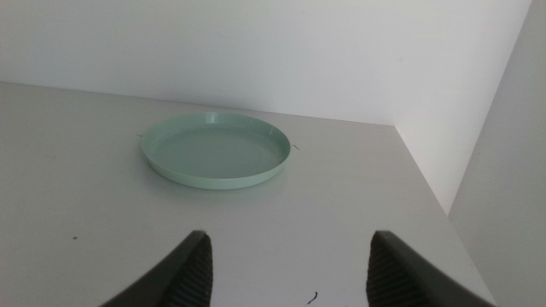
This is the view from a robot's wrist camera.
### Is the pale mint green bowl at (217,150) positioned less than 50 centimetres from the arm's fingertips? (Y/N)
Y

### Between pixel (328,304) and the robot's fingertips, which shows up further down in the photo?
pixel (328,304)

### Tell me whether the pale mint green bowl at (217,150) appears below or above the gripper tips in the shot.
above

